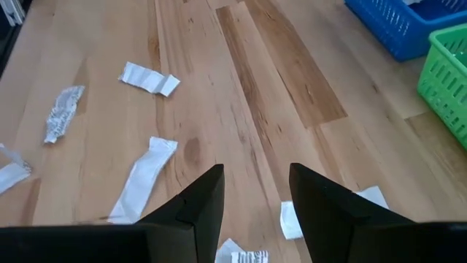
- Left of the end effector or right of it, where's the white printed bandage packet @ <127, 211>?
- The answer is left.
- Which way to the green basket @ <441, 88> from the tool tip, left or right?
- Right for the green basket @ <441, 88>.
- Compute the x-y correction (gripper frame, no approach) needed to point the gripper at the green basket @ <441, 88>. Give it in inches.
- Go 6.2 inches right and 0.8 inches up.
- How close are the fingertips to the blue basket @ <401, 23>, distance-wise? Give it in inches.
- Looks like 8.5 inches.
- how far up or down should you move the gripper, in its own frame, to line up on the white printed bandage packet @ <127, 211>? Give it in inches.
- It's 3.2 inches down in the gripper's frame.
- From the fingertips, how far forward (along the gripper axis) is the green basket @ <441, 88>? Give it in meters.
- Estimated 0.100 meters.
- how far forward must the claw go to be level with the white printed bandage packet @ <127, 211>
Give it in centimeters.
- 7.3 centimeters along the approach axis.
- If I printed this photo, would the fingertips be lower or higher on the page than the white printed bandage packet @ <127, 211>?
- The fingertips are higher in the photo.
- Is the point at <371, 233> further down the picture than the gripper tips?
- Yes.
